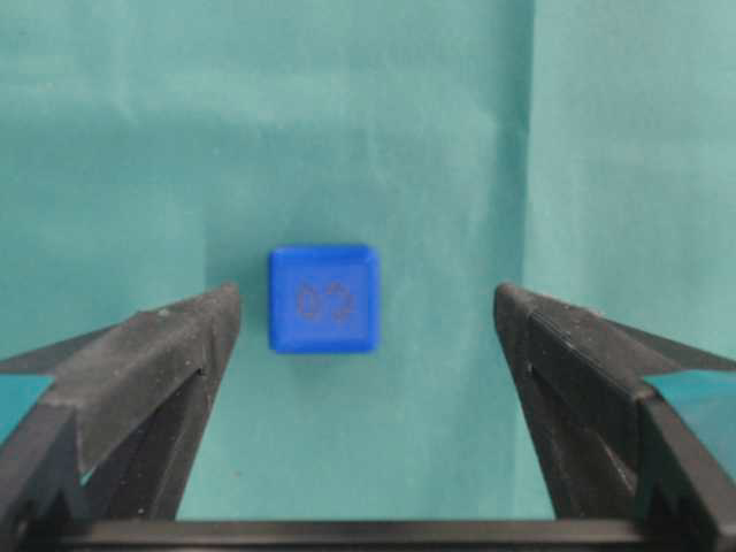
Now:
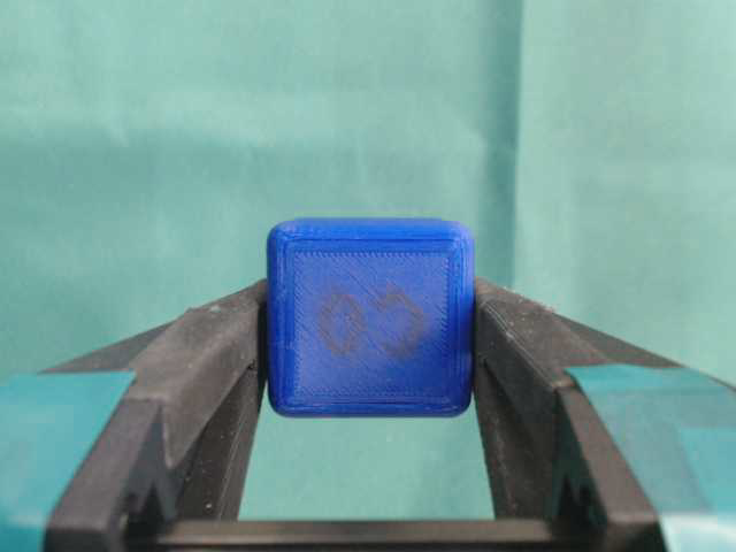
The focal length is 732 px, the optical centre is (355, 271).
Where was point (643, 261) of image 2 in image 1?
[653, 243]
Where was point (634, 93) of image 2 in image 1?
[646, 74]
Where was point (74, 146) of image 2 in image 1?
[83, 127]
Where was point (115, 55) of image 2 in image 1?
[123, 35]
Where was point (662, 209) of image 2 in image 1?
[673, 191]
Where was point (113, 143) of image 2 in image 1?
[122, 124]
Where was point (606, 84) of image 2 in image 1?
[618, 64]
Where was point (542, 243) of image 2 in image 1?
[552, 224]
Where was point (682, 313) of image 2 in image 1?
[691, 295]
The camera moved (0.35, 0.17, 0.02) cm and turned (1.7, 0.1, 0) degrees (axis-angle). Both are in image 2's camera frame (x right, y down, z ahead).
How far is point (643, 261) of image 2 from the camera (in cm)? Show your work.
Match in image 1: (653, 243)
Lens distortion: small
With the camera's turn undone = (653, 243) rotated by (-1.7, -0.1, 0) degrees = (651, 265)
Parallax in x = 651 - 643 = 8 px, too small to triangulate
Depth by eye ≈ 32.0 cm
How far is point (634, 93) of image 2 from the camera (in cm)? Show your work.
Match in image 1: (646, 74)
Lens distortion: small
With the camera's turn undone = (646, 74) rotated by (-1.7, -0.1, 0) degrees = (642, 97)
Parallax in x = 642 - 634 = 8 px, too small to triangulate
Depth by eye ≈ 32.0 cm
